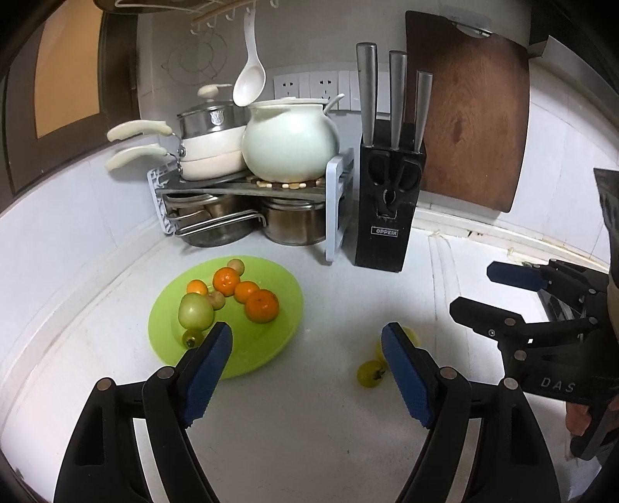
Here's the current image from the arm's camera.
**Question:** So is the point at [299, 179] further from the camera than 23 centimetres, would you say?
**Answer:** yes

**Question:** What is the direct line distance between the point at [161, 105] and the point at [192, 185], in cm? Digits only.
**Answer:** 25.2

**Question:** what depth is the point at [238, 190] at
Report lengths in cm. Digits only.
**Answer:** 35.7

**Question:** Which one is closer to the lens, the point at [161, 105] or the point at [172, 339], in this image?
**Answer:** point at [172, 339]

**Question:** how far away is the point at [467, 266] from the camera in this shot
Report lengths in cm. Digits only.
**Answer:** 38.2

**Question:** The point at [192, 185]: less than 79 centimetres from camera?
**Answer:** yes

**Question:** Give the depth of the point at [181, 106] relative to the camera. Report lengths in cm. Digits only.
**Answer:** 40.2

